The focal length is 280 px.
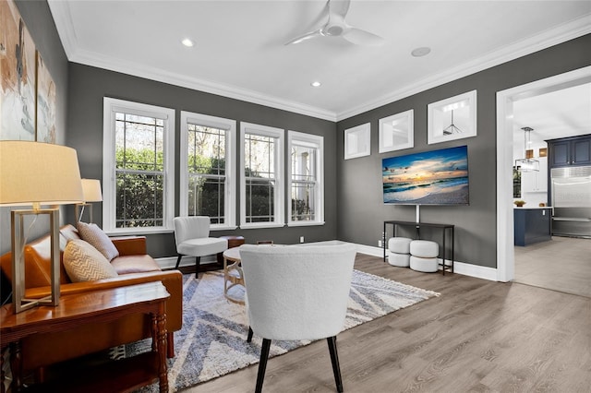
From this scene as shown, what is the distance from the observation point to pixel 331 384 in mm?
1670

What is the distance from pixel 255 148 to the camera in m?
5.37

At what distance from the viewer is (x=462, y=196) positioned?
4.06 m

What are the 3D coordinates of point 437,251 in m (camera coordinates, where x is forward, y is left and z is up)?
(4.18, -2.11, -0.82)

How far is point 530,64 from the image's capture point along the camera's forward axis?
11.5ft

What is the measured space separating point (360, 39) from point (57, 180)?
2.90 metres

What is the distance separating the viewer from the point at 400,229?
5.10m

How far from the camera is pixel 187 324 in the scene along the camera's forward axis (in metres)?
2.44

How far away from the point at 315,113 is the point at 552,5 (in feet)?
12.7

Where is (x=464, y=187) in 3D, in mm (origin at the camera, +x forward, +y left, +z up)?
(4039, -2434, 126)

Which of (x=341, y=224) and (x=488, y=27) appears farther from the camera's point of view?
(x=341, y=224)

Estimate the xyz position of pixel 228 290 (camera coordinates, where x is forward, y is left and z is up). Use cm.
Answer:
(332, 79, -111)

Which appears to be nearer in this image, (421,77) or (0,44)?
(0,44)

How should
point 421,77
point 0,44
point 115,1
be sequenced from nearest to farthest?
point 0,44
point 115,1
point 421,77

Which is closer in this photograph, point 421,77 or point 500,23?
point 500,23

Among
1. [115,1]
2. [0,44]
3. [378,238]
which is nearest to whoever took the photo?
[0,44]

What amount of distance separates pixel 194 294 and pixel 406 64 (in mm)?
4176

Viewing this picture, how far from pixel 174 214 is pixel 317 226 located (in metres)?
2.91

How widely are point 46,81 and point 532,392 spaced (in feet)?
14.0

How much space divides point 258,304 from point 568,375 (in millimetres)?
1997

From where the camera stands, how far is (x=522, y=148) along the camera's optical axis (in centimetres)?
923

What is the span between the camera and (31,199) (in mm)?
1167

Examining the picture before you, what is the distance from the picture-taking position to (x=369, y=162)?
5617mm
